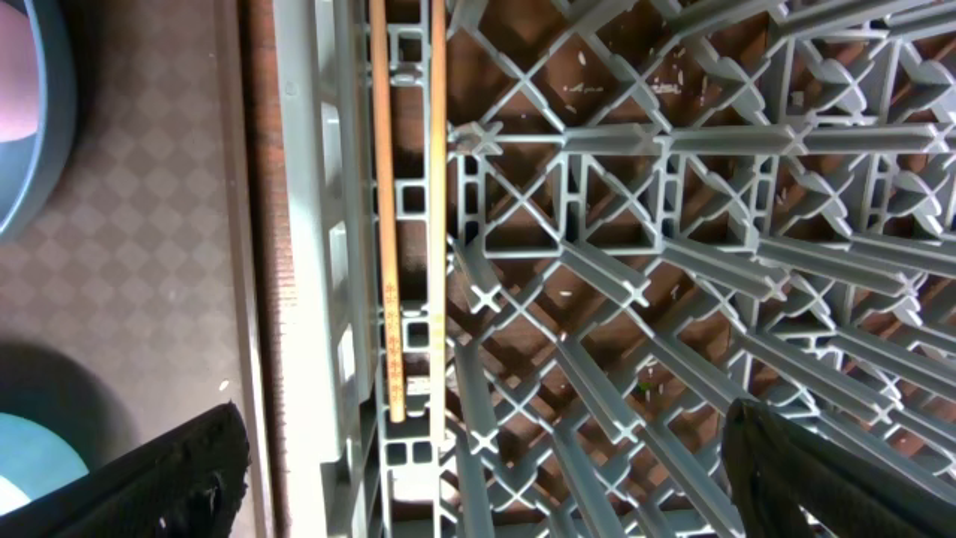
end effector to the blue plate located at (35, 156) axial (millimeters)	102
the pink cup left-right offset from the jaws (millimeters; use signs: + is right)	-194
the blue plate located at (35, 156) up/down offset (gripper frame) (millimeters; positive means down)	-35
jaw tips to the pink cup forward along the gripper's axis (millimeters)	146
the blue plate located at (35, 156) side relative to gripper (left/right)	left
